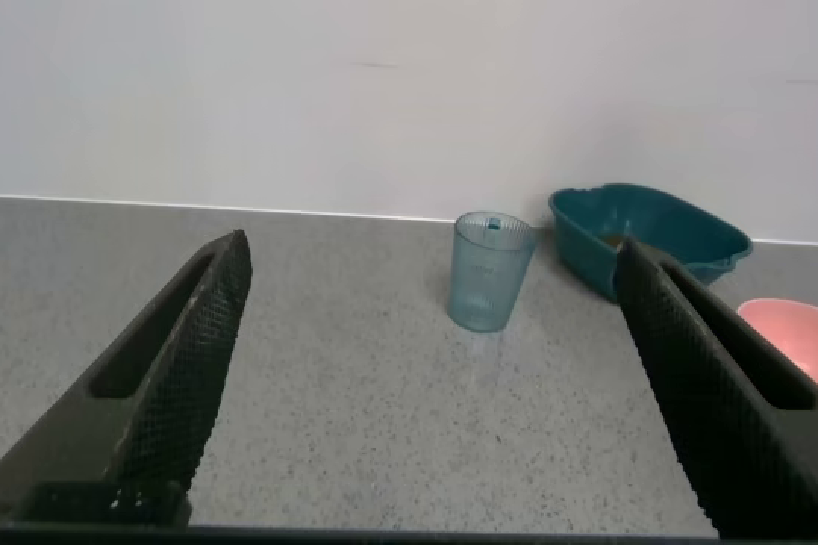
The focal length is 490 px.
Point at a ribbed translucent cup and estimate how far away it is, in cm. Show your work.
Location: (491, 288)
Edge pixels: (487, 330), (496, 214)
Size in the image = √((496 - 487)² + (330 - 214)²) = 116 px
Physical size ≈ 12.7 cm
Depth = focal length · physical size / size in the image = 490 · 12.7 / 116 = 53.6 cm
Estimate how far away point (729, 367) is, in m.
0.080
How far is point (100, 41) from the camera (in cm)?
61.5
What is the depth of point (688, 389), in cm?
9.0
